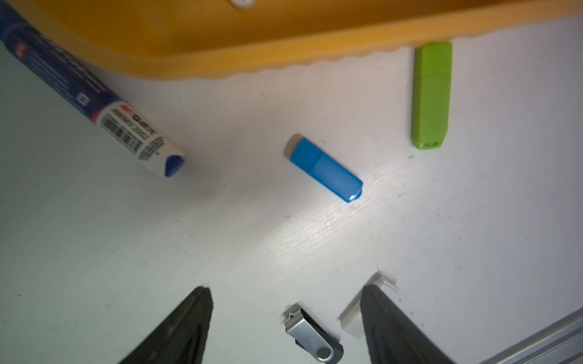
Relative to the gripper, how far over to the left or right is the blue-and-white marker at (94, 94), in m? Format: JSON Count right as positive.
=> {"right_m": -0.103}
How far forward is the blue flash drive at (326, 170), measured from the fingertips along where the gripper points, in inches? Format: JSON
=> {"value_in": 2.3}
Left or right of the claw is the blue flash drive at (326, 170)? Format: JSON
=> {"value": "right"}
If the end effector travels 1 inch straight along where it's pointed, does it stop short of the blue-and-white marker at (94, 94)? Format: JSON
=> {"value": true}
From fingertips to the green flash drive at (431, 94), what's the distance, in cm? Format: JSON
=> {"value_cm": 13.2}
